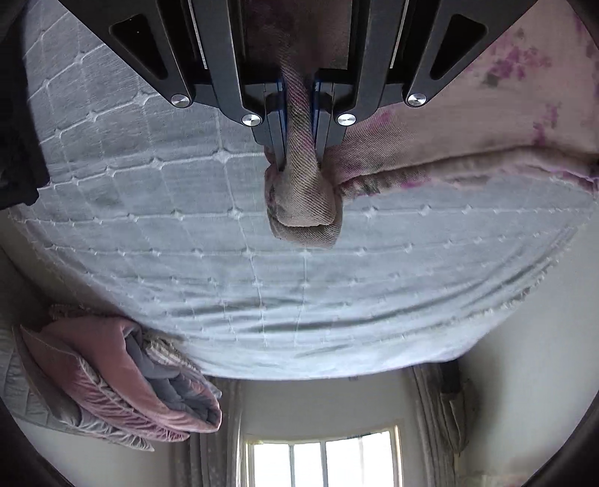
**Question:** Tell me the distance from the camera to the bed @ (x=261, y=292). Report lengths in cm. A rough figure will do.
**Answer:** 35 centimeters

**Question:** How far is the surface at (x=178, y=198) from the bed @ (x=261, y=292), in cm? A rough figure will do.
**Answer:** 20 centimeters

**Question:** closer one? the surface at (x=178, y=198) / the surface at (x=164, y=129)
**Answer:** The surface at (x=164, y=129)

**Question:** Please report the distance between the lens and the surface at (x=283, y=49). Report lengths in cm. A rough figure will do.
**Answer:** 7 centimeters

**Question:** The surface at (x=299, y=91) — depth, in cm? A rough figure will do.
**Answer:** 8 centimeters

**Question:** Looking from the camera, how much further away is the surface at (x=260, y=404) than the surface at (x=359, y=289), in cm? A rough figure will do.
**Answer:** 115 centimeters

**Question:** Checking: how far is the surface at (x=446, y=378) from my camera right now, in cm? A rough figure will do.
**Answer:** 133 centimeters

